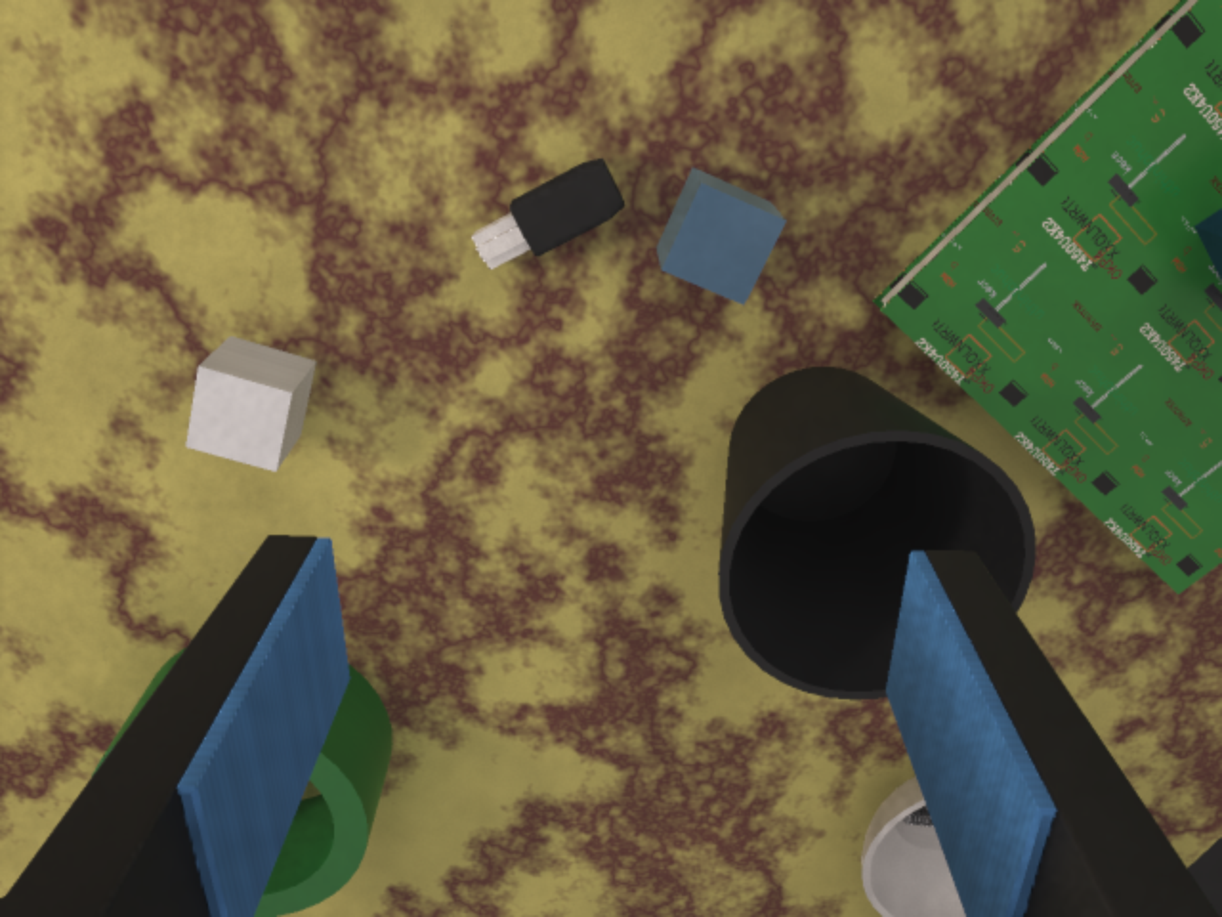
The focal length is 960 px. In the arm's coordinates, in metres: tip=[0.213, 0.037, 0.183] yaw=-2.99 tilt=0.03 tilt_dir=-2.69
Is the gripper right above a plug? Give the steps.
Plug: pixel (552, 214)
Spot straight below the gripper: (605, 245)
Gap right in the picture ~ -0.016 m
Gap up in the picture ~ 0.012 m
Picture right, in the arm's axes = (cos(yaw), sin(yaw)) = (cos(-2.99), sin(-2.99)) = (-0.989, -0.151)
Picture up, in the arm's axes = (-sin(yaw), cos(yaw)) = (0.151, -0.989)
Move = gap right * picture right + gap up * picture up = -0.016 * (-0.989, -0.151) + 0.012 * (0.151, -0.989) = (0.018, -0.009) m
Target = tip + move = (0.213, 0.037) + (0.018, -0.009) = (0.231, 0.028) m
Length of the move = sqrt(0.018**2 + (-0.009)**2) = 0.02012 m
Lined up (within 0.02 m)? 0.02012 >= 0.02, so no
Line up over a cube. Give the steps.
Cube: pixel (718, 235)
Spot straight below the gripper: (605, 245)
Gap right in the picture ~ 0.033 m
Gap up in the picture ~ 0.009 m
Picture right, in the arm's axes = (cos(yaw), sin(yaw)) = (cos(-2.99), sin(-2.99)) = (-0.989, -0.151)
Picture up, in the arm's axes = (-sin(yaw), cos(yaw)) = (0.151, -0.989)
Move = gap right * picture right + gap up * picture up = 0.033 * (-0.989, -0.151) + 0.009 * (0.151, -0.989) = (-0.031, -0.014) m
Target = tip + move = (0.213, 0.037) + (-0.031, -0.014) = (0.182, 0.023) m
Length of the move = sqrt((-0.031)**2 + (-0.014)**2) = 0.034 m
Lined up already (within 0.02 m)? 0.034 >= 0.02, so no
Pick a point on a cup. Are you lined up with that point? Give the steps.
Cup: pixel (850, 526)
Spot straight below the gripper: (605, 245)
Gap right in the picture ~ 0.089 m
Gap up in the picture ~ -0.097 m
Picture right, in the arm's axes = (cos(yaw), sin(yaw)) = (cos(-2.99), sin(-2.99)) = (-0.989, -0.151)
Picture up, in the arm's axes = (-sin(yaw), cos(yaw)) = (0.151, -0.989)
Move = gap right * picture right + gap up * picture up = 0.089 * (-0.989, -0.151) + (-0.097) * (0.151, -0.989) = (-0.103, 0.082) m
Target = tip + move = (0.213, 0.037) + (-0.103, 0.082) = (0.110, 0.119) m
Length of the move = sqrt((-0.103)**2 + 0.082**2) = 0.132 m
Lined up (within 0.02 m)? 0.132 >= 0.02, so no
